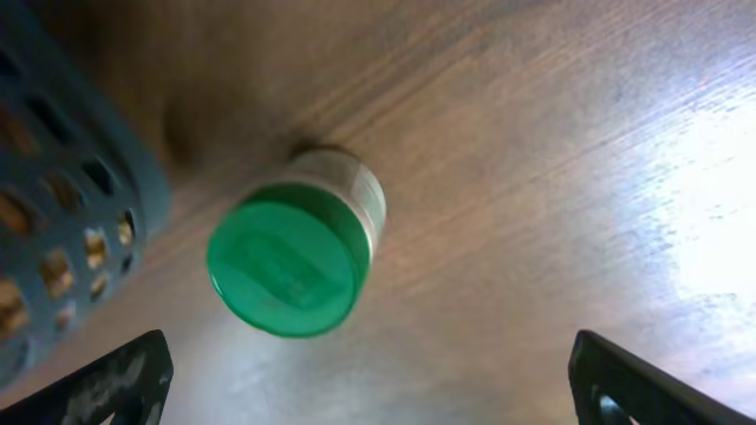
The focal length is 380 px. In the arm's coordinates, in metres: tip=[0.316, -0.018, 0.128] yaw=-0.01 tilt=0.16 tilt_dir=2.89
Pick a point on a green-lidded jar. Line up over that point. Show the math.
Green-lidded jar: at (295, 240)
Where the gripper would land: (413, 182)
Gap right in the image ≈ -0.040 m
Gap up in the image ≈ 0.001 m
Image right, in the arm's axes = (cos(yaw), sin(yaw)) = (cos(-0.01), sin(-0.01)) = (1.000, -0.010)
Image up, in the arm's axes = (-sin(yaw), cos(yaw)) = (0.010, 1.000)
Move = gap right * image right + gap up * image up = -0.040 * (1.000, -0.010) + 0.001 * (0.010, 1.000) = (-0.040, 0.001) m
Goal = tip + move = (0.316, -0.018) + (-0.040, 0.001) = (0.276, -0.017) m
Length of the move = sqrt((-0.040)^2 + 0.001^2) = 0.040 m
Lined up already (within 0.02 m)? 0.040 >= 0.02, so no
